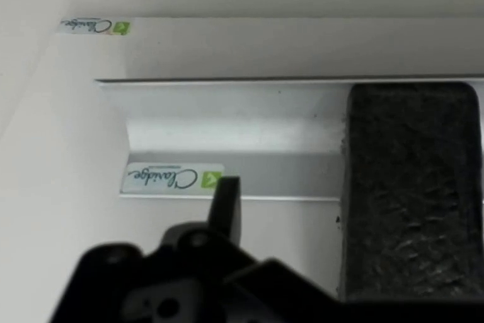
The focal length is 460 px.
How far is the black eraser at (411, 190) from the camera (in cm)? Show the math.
Physical size: about 4.9 cm
Edges: (343, 190), (481, 190)
Apparent size = 481 - 343 = 138 px
Depth = focal length * physical size / apparent size = 460 * 4.9 / 138 = 16.3 cm
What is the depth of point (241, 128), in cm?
22.2
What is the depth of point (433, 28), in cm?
27.7
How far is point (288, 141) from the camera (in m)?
0.225
